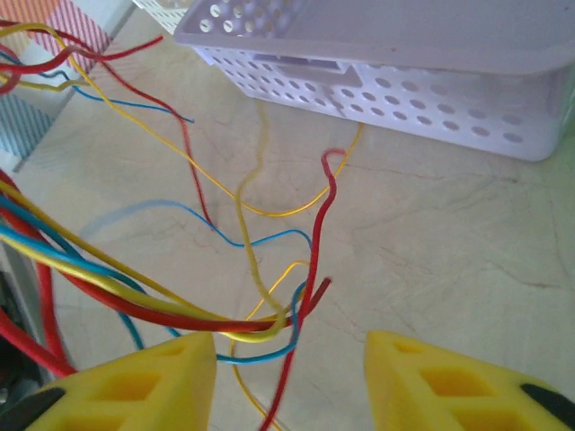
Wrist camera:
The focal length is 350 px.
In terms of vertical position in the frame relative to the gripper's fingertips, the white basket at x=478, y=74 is further up.
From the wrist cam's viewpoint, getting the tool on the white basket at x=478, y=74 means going up.
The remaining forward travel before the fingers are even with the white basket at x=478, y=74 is 2.5 in.
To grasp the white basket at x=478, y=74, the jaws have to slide right.
